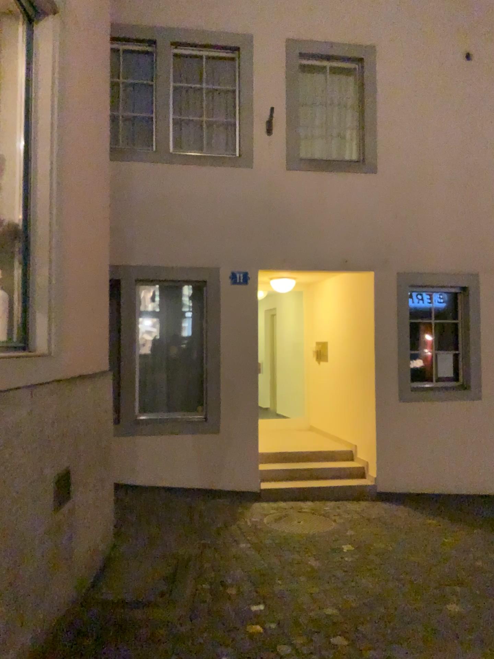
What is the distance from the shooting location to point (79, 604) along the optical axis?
3.37 metres

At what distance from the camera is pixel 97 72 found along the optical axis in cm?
412

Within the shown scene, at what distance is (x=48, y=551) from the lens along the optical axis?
115 inches

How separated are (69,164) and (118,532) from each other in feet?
9.81

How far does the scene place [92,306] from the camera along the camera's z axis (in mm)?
4102

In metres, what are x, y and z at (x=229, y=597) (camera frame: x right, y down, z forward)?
(-0.11, 1.76, 3.52)

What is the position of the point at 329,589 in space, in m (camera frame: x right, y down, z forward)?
(0.56, 1.78, 3.66)

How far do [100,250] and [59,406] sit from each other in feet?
5.21

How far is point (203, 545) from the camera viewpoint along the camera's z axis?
176 inches

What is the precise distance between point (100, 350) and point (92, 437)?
27.4 inches

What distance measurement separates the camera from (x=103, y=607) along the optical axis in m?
3.36

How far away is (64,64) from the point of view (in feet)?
11.3

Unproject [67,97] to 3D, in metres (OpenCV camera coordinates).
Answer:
(-1.17, -1.47, 3.61)

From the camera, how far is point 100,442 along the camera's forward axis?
4277 mm

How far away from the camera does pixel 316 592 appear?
3.62 metres

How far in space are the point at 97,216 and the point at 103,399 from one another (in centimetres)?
145

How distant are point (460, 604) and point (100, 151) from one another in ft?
13.4
